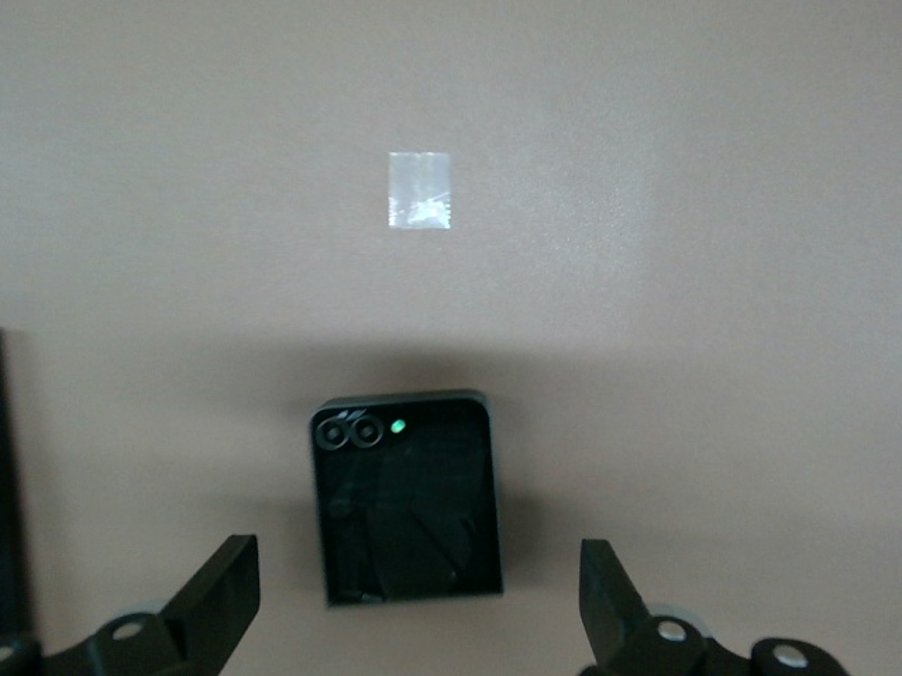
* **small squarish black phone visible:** Yes
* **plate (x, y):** Not in the image
